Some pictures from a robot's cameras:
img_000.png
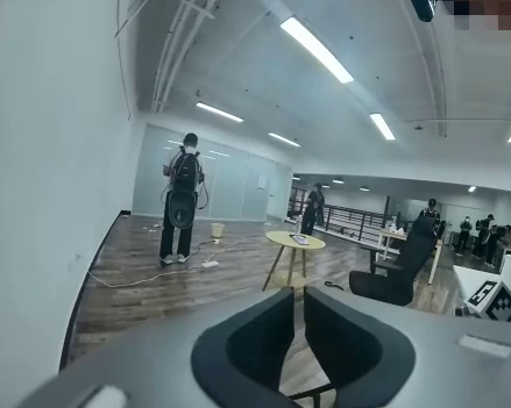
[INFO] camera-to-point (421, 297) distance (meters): 1.56
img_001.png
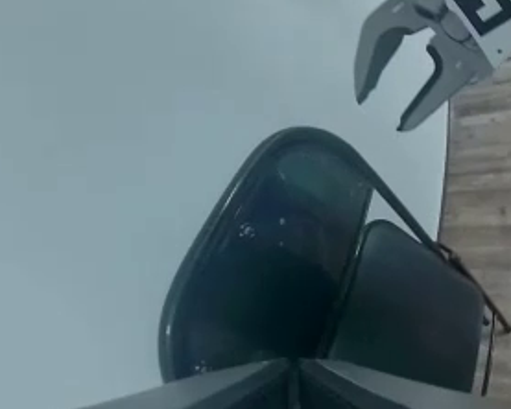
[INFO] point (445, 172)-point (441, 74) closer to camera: point (441, 74)
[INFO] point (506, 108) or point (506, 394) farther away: point (506, 108)
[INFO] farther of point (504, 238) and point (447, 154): point (447, 154)
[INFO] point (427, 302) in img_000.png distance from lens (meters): 1.40
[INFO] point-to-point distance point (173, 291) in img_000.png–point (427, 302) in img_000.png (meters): 3.02
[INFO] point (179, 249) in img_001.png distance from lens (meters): 0.30
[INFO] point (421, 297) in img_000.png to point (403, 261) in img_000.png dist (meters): 1.27
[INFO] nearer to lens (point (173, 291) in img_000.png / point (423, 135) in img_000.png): point (173, 291) in img_000.png
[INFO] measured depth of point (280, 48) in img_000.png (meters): 2.32
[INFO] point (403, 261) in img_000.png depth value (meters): 1.17
